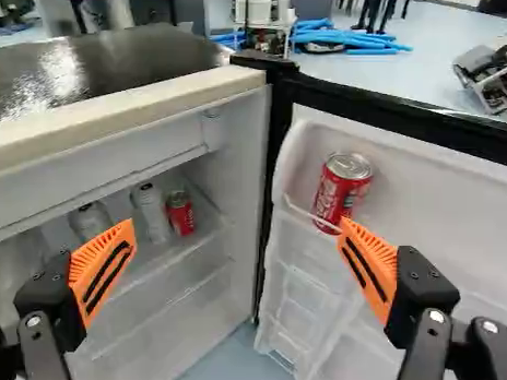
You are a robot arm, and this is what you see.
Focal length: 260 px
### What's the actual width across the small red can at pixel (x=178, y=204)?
0.06m

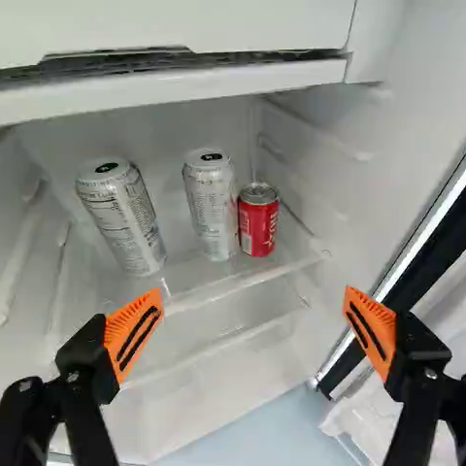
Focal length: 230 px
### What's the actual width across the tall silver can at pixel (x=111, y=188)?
0.07m

